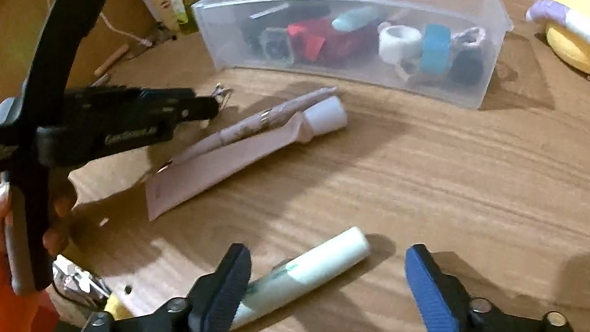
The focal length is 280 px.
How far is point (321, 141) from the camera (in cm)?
18.1
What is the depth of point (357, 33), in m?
0.18
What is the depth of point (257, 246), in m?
0.14
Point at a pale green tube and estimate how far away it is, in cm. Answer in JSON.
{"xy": [304, 273], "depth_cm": 11.3}
